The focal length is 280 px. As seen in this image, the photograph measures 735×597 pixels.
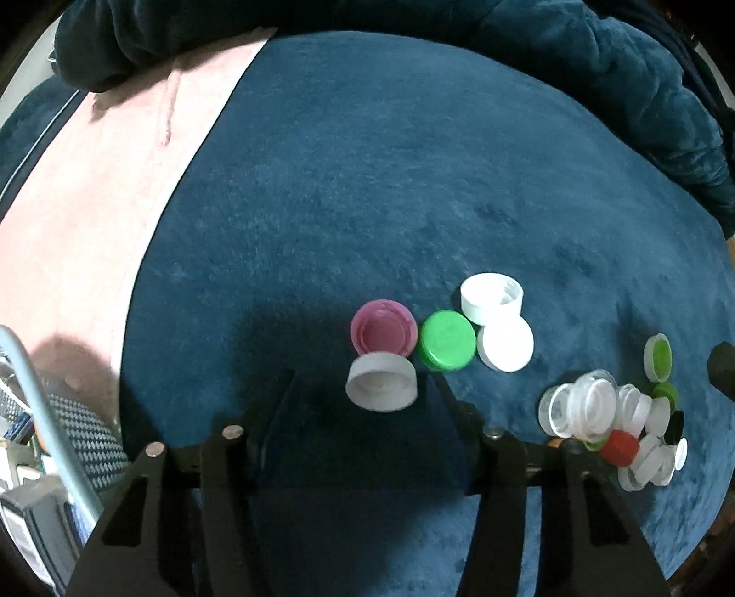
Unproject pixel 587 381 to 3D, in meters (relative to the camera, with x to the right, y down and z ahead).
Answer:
(0.121, 0.042, 0.115)

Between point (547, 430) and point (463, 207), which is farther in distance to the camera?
point (463, 207)

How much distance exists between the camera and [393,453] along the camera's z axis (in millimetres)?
122

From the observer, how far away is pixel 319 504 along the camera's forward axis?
0.112 m

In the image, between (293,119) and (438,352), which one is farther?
(293,119)

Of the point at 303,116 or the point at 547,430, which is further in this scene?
the point at 303,116

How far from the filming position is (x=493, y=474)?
0.060 m

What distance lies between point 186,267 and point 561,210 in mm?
264

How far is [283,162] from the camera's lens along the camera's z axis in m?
0.167

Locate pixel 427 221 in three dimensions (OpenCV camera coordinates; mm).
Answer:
(36, -49, 158)

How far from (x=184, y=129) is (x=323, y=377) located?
245 millimetres

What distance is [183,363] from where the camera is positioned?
0.418ft

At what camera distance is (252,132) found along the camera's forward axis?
0.176 metres

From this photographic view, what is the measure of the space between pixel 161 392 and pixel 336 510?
0.114 metres

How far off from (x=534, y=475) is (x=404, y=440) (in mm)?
71

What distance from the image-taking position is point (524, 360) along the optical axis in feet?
0.410

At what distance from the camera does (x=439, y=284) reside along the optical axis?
14.7 cm
